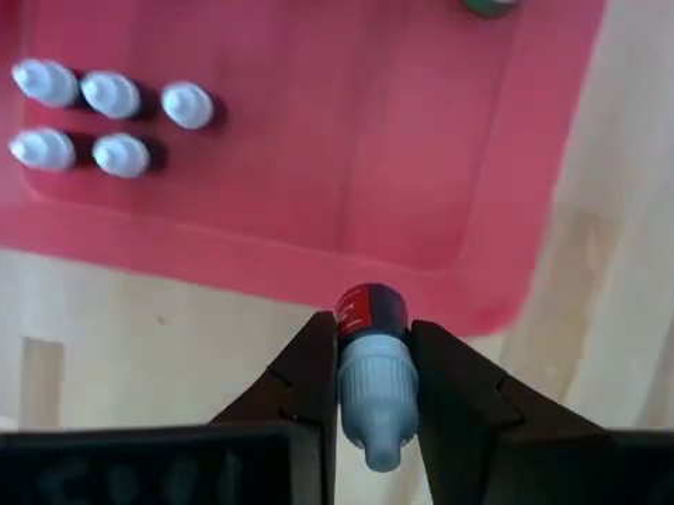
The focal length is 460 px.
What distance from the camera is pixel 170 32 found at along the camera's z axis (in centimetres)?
22.0

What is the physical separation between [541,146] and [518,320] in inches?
3.64

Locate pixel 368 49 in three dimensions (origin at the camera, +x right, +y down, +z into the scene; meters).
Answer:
(0.015, -0.098, 0.220)

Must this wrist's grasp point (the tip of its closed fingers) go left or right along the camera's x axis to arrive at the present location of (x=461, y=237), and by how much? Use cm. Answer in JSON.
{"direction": "right", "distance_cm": 5.5}

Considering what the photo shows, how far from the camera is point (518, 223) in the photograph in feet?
0.77

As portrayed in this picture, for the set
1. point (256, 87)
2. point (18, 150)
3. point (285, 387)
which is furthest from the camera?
point (256, 87)

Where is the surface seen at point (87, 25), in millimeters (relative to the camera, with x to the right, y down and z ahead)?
(-121, -110, 219)

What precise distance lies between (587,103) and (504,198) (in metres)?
0.06

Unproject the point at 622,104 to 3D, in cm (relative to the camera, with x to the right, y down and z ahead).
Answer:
(14.1, -7.3, 22.3)

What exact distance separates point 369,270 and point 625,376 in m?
0.16

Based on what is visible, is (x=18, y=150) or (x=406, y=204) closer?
(x=18, y=150)

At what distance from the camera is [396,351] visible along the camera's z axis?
8.9cm

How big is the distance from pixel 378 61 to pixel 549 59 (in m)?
0.08

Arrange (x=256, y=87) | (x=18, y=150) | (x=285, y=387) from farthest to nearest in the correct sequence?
(x=256, y=87)
(x=18, y=150)
(x=285, y=387)

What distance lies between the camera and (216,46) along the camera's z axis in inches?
8.68

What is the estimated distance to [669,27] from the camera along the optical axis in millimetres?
216

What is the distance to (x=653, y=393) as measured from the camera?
254mm

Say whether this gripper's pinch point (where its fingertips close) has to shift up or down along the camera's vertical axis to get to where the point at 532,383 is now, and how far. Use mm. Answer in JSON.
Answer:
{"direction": "down", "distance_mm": 54}

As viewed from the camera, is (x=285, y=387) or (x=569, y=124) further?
(x=569, y=124)

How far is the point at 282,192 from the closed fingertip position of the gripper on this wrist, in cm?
14.0

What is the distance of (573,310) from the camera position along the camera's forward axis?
245 mm

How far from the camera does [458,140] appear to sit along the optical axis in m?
0.23

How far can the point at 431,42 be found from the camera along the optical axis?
219mm

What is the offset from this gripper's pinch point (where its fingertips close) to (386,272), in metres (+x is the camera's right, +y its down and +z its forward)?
(0.016, -0.009, 0.133)

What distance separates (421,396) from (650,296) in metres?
0.21

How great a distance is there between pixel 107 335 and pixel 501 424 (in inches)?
9.59

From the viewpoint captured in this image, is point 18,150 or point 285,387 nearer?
point 285,387
